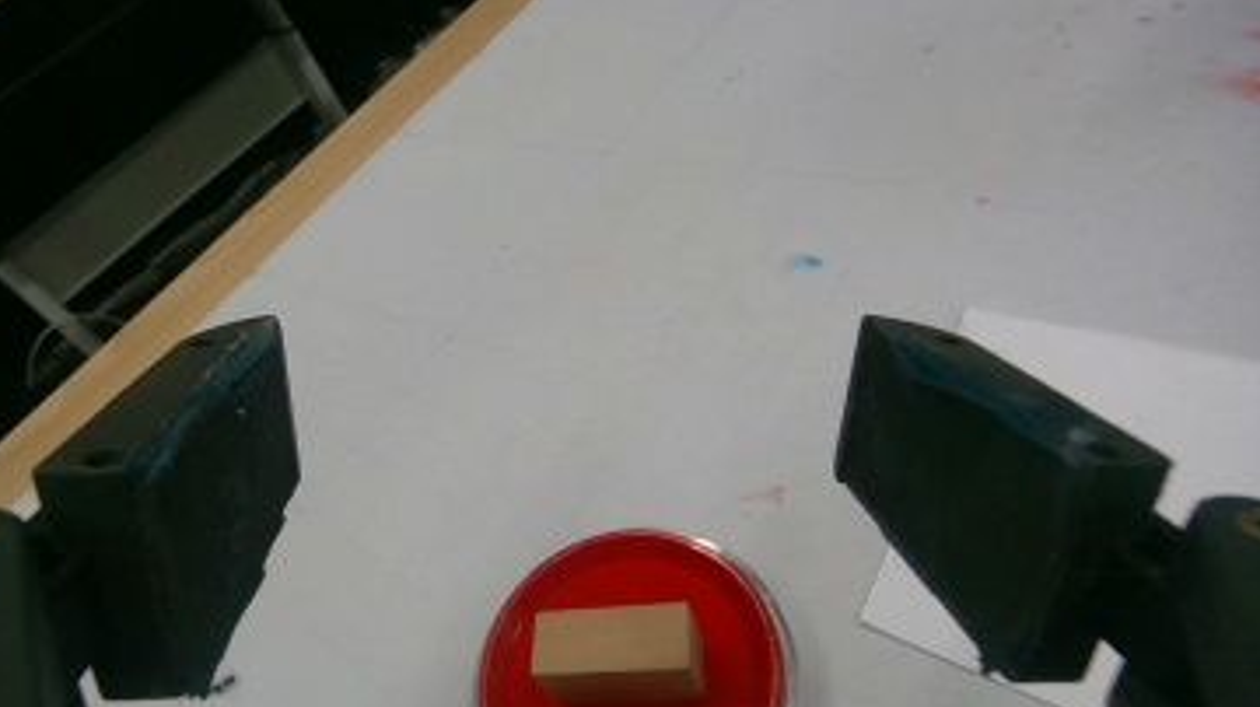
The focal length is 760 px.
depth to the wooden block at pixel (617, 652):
164mm.
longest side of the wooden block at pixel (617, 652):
37mm.
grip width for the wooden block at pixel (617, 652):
23mm.
